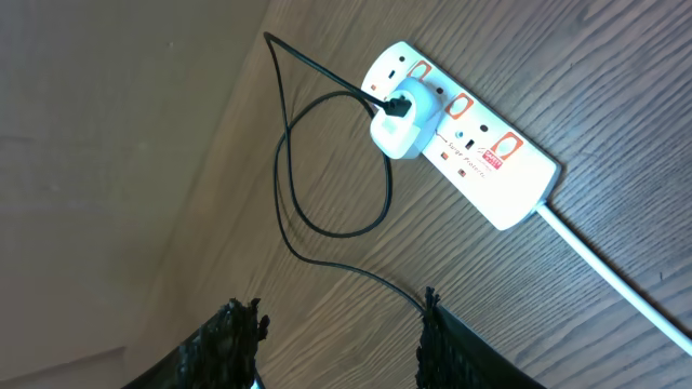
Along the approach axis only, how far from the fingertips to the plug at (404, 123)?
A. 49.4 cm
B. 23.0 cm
B
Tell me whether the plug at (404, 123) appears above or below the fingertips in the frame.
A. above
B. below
A
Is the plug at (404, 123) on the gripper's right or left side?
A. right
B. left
A
